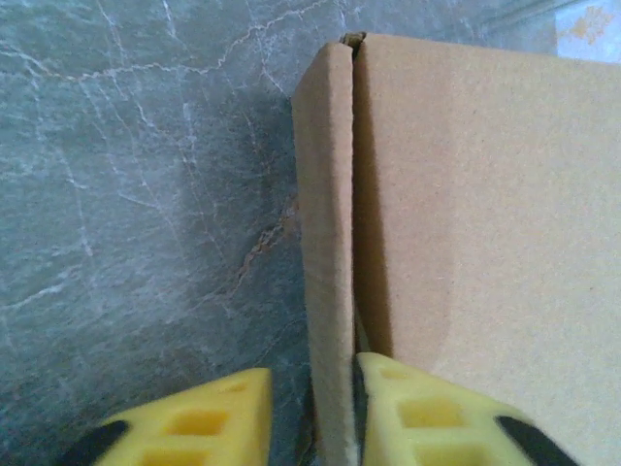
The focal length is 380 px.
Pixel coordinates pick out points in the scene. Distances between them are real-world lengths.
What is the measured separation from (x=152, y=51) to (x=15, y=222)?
50mm

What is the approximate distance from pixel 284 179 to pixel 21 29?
0.072 m

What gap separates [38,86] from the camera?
73mm

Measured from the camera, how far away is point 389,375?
78 mm

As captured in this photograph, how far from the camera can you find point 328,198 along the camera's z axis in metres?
0.093

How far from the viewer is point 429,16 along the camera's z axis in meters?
0.211

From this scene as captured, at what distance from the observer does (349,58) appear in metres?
0.092

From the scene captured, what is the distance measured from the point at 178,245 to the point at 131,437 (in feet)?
0.146

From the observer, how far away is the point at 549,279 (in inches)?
4.87

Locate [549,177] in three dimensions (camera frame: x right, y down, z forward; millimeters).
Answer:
(79, -18, 123)

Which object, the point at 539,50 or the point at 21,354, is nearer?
the point at 21,354

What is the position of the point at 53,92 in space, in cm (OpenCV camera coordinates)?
(-5.0, -2.8, 7.5)

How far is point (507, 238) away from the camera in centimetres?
11.6

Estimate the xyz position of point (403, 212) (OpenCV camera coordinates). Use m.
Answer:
(0.026, -0.006, 0.101)

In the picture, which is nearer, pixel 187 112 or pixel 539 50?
pixel 187 112

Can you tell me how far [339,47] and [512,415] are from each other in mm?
84

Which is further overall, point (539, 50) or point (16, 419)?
point (539, 50)

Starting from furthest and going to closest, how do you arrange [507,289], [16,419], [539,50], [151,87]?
[539,50]
[507,289]
[151,87]
[16,419]

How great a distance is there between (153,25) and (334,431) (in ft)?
0.364

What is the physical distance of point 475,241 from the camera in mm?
111

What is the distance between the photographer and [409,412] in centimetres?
6.8

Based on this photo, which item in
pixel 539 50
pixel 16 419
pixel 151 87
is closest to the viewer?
pixel 16 419

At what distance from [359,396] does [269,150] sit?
0.074m
